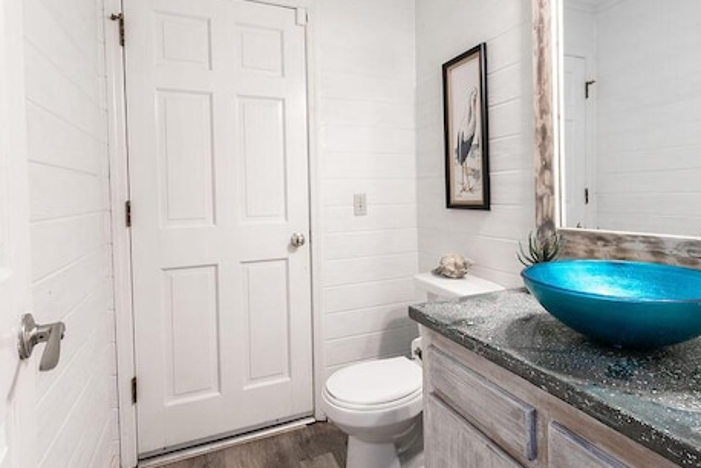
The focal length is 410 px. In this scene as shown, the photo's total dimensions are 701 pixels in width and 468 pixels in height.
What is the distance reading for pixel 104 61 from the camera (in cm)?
172

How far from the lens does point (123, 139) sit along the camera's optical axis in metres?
1.78

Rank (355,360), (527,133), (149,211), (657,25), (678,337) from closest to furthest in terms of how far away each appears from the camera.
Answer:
(678,337), (657,25), (527,133), (149,211), (355,360)

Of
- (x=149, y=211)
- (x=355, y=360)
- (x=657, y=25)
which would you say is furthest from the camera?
(x=355, y=360)

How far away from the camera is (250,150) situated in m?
1.97

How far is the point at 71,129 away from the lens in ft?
4.33

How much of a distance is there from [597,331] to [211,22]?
1942 mm

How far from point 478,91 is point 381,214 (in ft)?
2.75

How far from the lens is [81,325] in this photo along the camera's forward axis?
57.0 inches

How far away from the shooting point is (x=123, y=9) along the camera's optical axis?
174 cm

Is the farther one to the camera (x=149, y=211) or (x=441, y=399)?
(x=149, y=211)

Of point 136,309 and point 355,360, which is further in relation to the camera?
point 355,360

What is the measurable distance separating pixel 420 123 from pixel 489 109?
594 millimetres

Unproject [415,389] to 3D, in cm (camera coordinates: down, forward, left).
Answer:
(58, 158, -25)

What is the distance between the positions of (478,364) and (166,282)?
4.85ft

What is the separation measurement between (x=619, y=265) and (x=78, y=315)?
1.65 m

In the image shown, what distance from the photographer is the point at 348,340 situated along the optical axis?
87.9 inches

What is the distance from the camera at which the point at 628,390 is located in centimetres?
67

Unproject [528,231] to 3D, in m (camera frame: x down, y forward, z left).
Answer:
(-0.01, 1.55, -0.70)

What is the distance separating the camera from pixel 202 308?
1977mm

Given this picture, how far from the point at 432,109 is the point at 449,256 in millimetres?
814

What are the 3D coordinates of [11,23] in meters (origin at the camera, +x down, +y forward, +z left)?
(-0.33, 0.65, 0.53)

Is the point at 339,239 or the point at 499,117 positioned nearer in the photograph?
the point at 499,117
